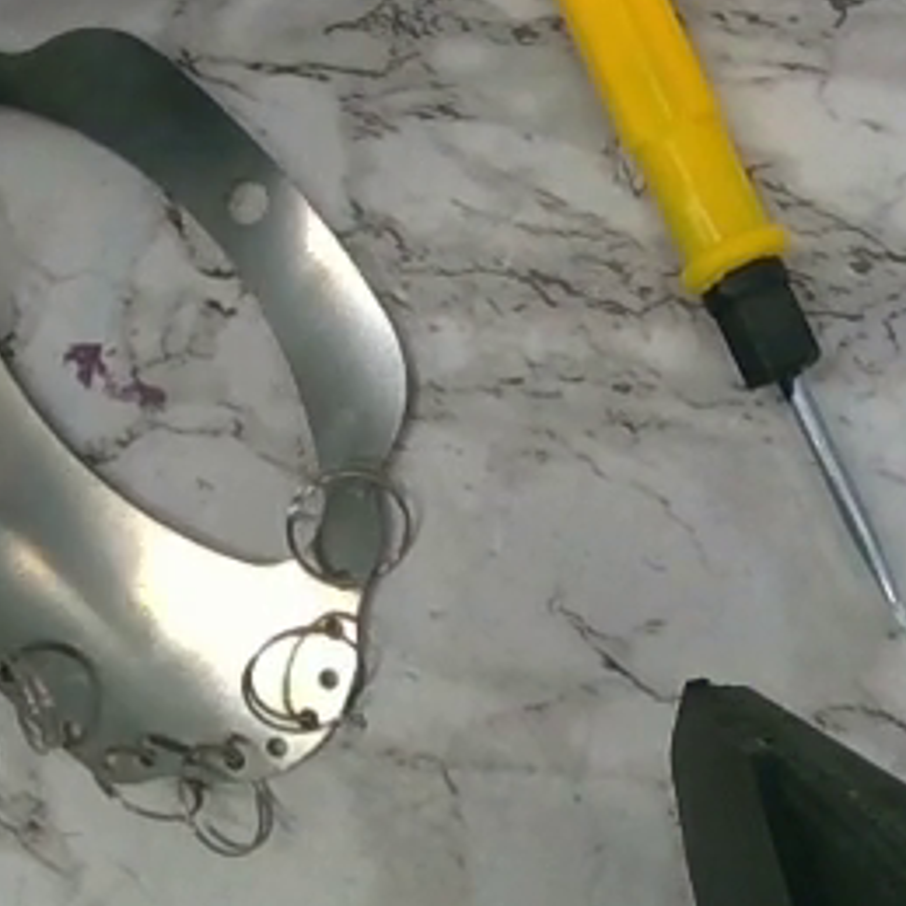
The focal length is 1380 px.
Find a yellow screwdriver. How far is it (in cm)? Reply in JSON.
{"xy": [648, 75], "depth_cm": 22.5}
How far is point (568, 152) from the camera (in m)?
0.25
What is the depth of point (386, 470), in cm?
26.1
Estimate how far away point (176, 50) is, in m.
0.27
